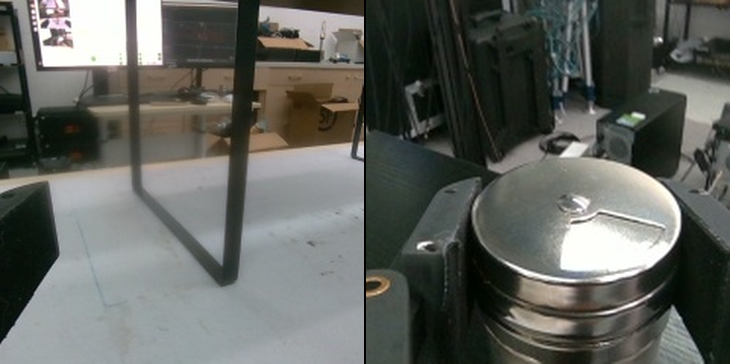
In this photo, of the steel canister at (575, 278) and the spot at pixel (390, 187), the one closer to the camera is the steel canister at (575, 278).
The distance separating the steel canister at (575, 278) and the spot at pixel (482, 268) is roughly 0.018 metres.
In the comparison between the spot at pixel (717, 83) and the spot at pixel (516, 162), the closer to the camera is the spot at pixel (516, 162).
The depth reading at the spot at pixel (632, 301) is 0.070 metres.
